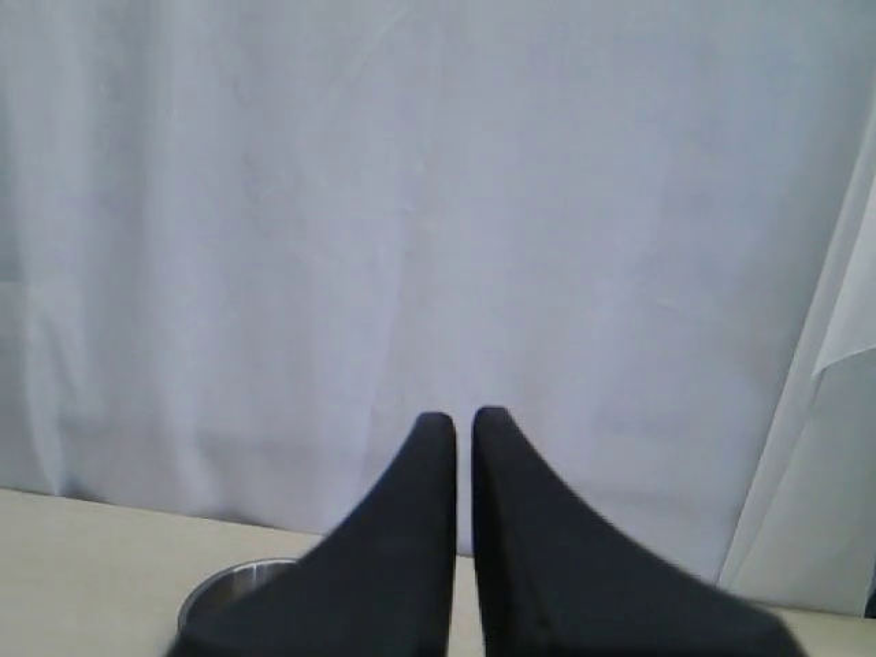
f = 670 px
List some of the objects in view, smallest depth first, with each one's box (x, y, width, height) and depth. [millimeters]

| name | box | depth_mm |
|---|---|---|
| silver metal bowl | [178, 558, 118, 72] | 735 |
| white curtain | [0, 0, 876, 612] | 821 |

